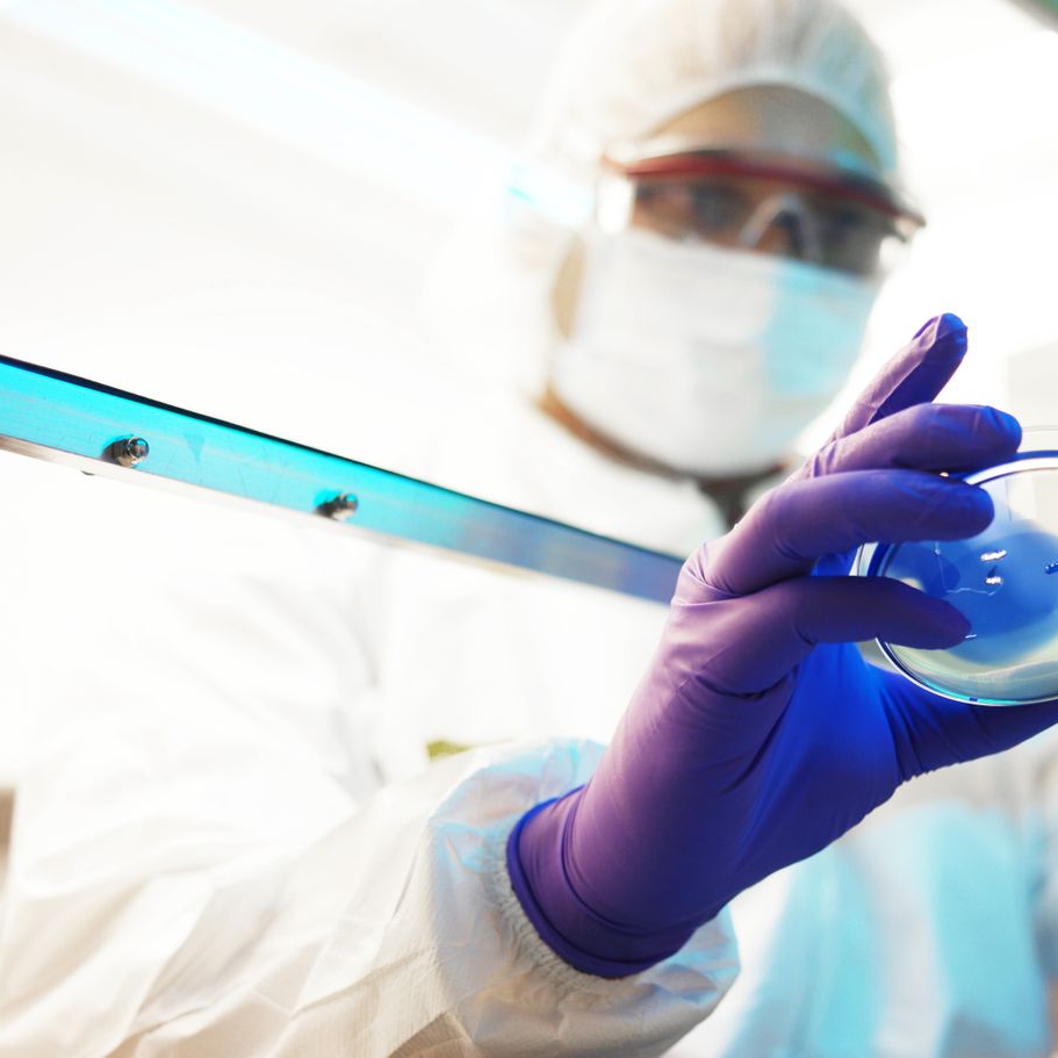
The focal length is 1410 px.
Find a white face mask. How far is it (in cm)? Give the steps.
Pixel: (707, 350)
Endpoints: (555, 352), (859, 350)
Span in pixels = √((859 - 555)² + (352 - 350)²) = 304 px
Actual span ≈ 14.4 cm
Depth = focal length · actual span / span in pixels = 1410 · 14.4 / 304 = 66.8 cm
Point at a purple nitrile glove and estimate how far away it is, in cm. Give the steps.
Pixel: (781, 688)
Endpoints: (581, 967), (980, 407)
Span in pixels = √((980 - 581)² + (967 - 407)²) = 688 px
Actual span ≈ 19.9 cm
Depth = focal length · actual span / span in pixels = 1410 · 19.9 / 688 = 40.8 cm
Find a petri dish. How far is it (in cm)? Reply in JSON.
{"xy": [1037, 595], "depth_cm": 37.2}
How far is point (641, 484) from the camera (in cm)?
72.2
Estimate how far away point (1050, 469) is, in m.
0.372
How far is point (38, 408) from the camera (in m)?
0.387
